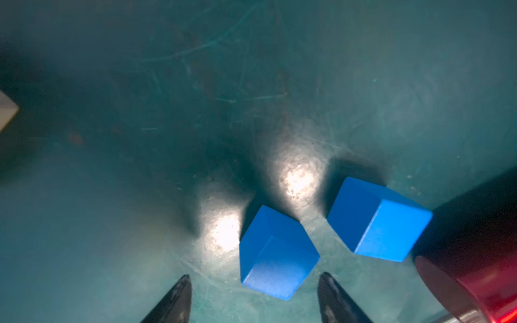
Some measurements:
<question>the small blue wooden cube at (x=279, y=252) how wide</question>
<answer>I'd say 40 mm.</answer>
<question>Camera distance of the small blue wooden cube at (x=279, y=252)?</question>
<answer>It's about 88 mm away.</answer>
